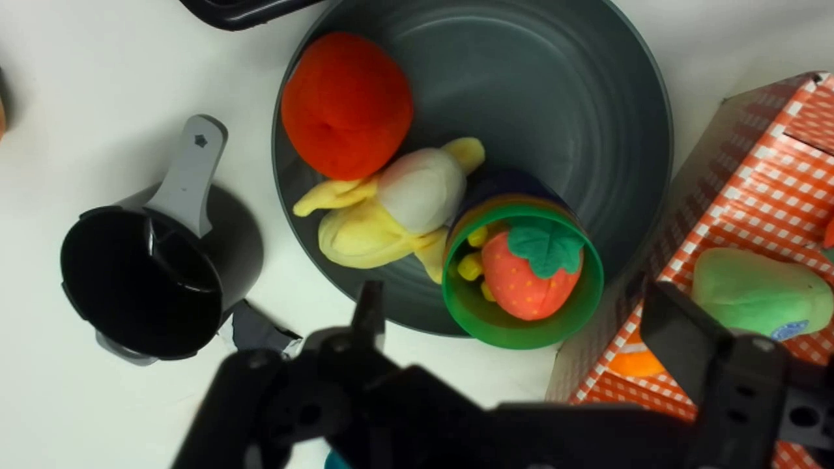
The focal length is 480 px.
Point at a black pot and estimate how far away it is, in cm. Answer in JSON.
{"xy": [139, 281], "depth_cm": 37.7}
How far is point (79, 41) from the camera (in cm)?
33.9
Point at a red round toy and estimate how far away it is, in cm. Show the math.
Position in the image: (348, 107)
Opposite edges: (312, 167), (380, 49)
Size in the image = √((380 - 312)² + (167 - 49)²) = 136 px
Real size ≈ 7.8 cm
Distance from the camera = focal length × real size / size in the image = 480 × 7.8 / 136 = 27.5 cm
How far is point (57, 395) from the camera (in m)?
0.498
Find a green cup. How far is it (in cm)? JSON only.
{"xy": [520, 333], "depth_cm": 25.7}
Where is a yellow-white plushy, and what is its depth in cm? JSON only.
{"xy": [391, 208], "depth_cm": 28.2}
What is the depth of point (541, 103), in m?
0.310
